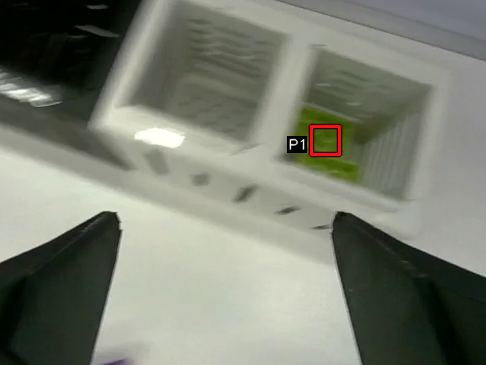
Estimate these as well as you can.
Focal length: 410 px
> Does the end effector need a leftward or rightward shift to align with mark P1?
Mark P1? right.
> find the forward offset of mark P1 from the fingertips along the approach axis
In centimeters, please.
About 14.5 centimetres along the axis.
